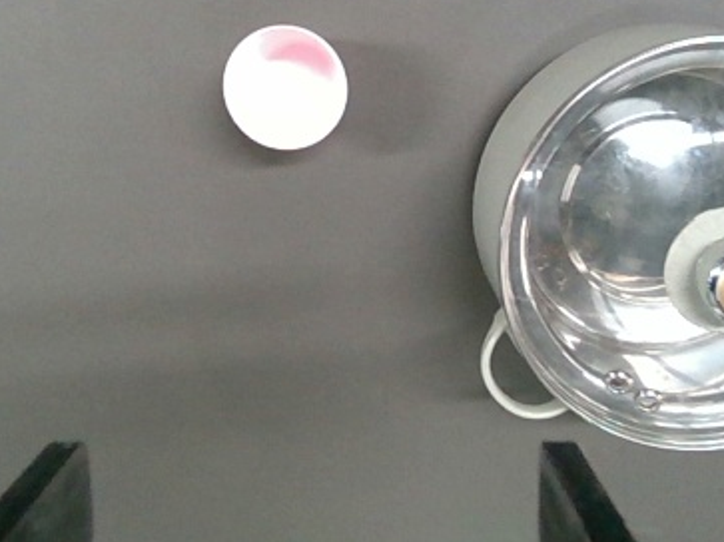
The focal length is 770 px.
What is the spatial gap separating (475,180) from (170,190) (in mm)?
226

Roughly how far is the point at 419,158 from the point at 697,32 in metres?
0.21

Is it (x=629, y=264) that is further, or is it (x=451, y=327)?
(x=451, y=327)

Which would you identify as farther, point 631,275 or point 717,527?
point 717,527

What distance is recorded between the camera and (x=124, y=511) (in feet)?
2.14

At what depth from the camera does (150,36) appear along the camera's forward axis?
0.54m

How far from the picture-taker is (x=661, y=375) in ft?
1.53

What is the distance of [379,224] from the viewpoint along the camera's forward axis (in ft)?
1.89

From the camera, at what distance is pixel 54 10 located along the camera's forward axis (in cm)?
53.0

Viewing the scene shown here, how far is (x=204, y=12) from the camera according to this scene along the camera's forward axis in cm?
52.9

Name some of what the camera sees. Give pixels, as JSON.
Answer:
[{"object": "glass lid", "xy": [717, 240]}]

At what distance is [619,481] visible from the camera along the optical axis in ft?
2.08

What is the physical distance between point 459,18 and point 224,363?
315mm

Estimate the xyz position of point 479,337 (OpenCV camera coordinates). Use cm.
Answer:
(9.0, 5.0, 60.1)

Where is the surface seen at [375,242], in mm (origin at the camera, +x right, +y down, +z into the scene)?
(10, -22, 579)

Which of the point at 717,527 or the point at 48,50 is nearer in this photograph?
the point at 48,50

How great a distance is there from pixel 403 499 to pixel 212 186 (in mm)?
296

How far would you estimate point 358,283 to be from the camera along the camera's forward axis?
0.59 m
